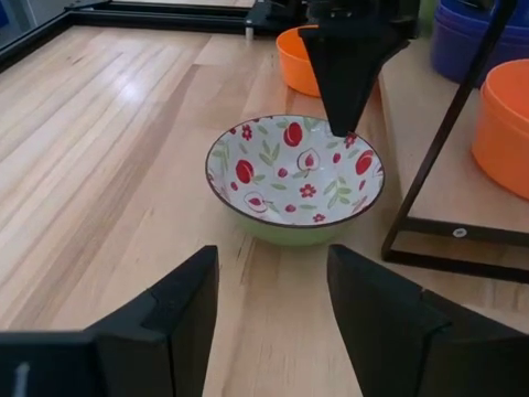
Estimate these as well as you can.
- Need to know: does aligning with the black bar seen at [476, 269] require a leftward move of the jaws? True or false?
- False.
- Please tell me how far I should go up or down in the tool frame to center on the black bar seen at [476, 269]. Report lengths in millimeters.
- 73 millimeters down.
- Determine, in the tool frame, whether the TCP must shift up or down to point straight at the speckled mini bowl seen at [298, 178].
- Down.
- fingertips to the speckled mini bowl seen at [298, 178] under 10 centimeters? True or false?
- False.
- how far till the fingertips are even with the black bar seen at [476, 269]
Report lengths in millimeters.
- 120 millimeters.
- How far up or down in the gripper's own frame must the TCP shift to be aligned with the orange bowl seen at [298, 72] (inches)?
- 2.2 inches up.
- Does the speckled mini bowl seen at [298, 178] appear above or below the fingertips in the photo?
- Above.
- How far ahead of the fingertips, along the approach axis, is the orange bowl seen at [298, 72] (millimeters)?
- 335 millimeters.
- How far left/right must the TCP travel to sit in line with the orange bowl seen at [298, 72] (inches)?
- 2.0 inches to the right.
